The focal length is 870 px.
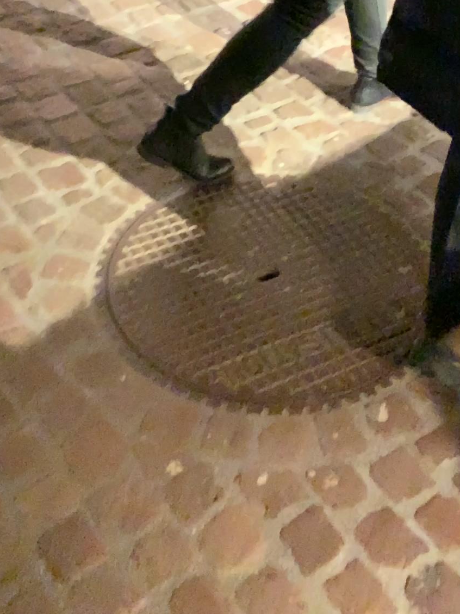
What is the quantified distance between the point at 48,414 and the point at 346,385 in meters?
0.55

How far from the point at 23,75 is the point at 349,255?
1099 mm

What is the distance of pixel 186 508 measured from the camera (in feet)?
4.82

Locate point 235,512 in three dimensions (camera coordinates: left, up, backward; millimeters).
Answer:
(-9, -333, -1467)

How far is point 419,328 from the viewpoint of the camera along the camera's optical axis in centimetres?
175

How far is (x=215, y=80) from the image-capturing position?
73.2 inches

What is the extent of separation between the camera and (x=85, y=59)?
247 centimetres

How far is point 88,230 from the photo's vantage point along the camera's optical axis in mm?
1949

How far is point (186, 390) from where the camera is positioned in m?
1.65

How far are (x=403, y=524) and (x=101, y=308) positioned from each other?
72cm

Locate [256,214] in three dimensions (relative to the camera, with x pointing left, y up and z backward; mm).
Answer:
(-61, 214, -2012)

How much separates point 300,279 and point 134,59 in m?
1.01

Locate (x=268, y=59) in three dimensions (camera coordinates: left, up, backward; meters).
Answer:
(-0.08, 0.53, -1.83)

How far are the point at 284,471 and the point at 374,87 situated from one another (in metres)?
1.13

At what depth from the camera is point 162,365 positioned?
1.69 metres

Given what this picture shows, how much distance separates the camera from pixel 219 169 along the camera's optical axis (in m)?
2.12

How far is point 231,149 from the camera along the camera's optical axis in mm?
2187
